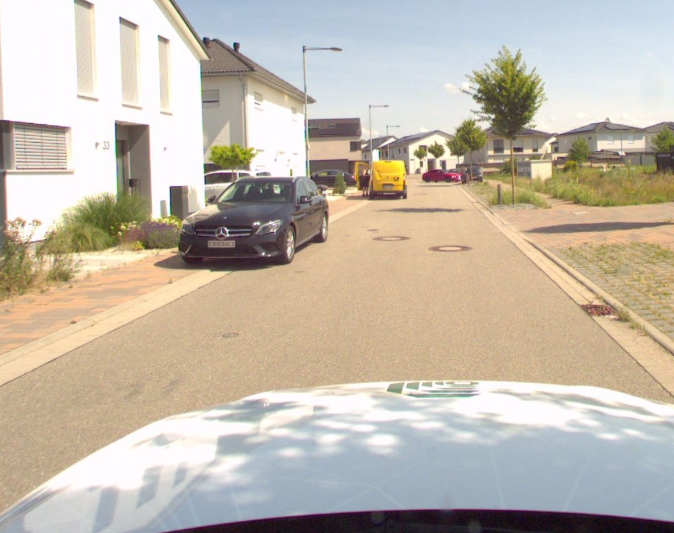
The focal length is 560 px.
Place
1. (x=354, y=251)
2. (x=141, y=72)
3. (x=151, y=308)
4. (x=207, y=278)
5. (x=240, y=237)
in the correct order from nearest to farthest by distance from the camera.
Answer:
(x=151, y=308), (x=207, y=278), (x=240, y=237), (x=354, y=251), (x=141, y=72)

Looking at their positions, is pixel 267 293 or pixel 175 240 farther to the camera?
pixel 175 240

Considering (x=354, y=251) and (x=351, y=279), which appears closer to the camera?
(x=351, y=279)

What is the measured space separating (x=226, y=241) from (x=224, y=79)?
1815 centimetres

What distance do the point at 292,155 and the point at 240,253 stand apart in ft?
80.0

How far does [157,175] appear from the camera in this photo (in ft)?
56.4

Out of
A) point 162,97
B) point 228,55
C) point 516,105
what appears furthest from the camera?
point 228,55

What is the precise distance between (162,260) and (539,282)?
642 cm

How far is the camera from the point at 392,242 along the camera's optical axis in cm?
1196

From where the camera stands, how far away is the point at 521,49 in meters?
19.3

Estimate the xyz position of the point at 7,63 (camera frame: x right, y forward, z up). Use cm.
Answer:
(-623, 1142, 389)

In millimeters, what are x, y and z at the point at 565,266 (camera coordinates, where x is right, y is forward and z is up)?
(3446, 8160, -25)

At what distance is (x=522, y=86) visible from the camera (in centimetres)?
1863

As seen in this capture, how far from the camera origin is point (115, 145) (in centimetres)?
1508

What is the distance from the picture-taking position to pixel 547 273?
7.91m

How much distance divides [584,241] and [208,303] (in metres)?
7.04

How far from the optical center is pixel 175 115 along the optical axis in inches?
716

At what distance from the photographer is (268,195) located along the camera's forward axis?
12579 millimetres

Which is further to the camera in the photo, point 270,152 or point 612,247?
point 270,152

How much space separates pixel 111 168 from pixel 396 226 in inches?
290

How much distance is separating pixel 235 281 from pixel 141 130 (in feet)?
32.8

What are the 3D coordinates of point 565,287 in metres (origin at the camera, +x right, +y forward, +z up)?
(2.91, 6.93, -0.28)

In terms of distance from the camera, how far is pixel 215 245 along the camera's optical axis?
934 cm
